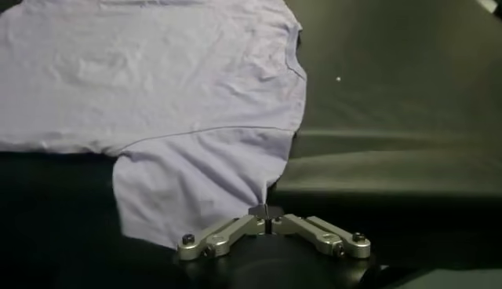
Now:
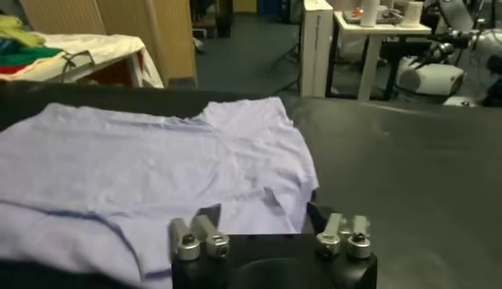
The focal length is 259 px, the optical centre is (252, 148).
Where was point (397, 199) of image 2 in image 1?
[358, 35]
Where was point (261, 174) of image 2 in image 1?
[256, 29]
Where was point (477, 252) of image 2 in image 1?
[406, 58]
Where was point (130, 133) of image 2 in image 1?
[130, 11]
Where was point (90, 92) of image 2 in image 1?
out of view
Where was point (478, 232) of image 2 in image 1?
[408, 47]
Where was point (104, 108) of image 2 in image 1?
out of view
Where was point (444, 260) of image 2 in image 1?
[386, 63]
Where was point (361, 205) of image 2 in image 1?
[334, 41]
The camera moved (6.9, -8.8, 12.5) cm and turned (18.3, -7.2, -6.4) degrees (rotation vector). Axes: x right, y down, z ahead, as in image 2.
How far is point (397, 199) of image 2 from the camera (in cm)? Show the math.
In image 1: (358, 35)
Lens distortion: small
Without the rotation = (358, 35) rotated by (-18.3, 7.2, 6.4) degrees = (396, 134)
Parallax in y = 134 - 199 = -65 px
Pixels from centre = 134 - 148 = -14 px
Depth = (focal length * move down - pixels from centre * move ahead) / parallax = (259 * (-8.8) - (-14) * 12.5) / (-65) = (-2279.2 - (-175)) / (-65) = -2104.2 / (-65) = 32.4 cm
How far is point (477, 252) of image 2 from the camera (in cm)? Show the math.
In image 1: (406, 58)
Lens distortion: small
Without the rotation = (406, 58) rotated by (-18.3, 7.2, 6.4) degrees = (450, 160)
Parallax in y = 160 - 252 = -92 px
Pixels from centre = 160 - 148 = 12 px
Depth = (focal length * move down - pixels from centre * move ahead) / parallax = (259 * (-8.8) - 12 * 12.5) / (-92) = (-2279.2 - 150) / (-92) = -2429.2 / (-92) = 26.4 cm
